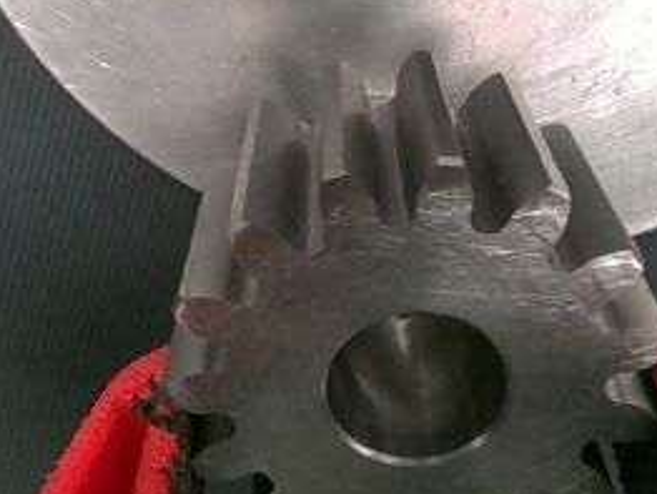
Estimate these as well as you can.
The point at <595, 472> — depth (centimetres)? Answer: I'd estimate 8.6 centimetres.
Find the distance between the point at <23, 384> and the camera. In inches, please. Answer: Depth: 5.8 inches.
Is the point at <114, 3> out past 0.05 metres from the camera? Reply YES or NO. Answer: YES.
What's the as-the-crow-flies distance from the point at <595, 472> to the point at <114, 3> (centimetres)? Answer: It comes to 7.2 centimetres.
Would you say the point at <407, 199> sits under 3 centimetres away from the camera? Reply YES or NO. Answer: NO.
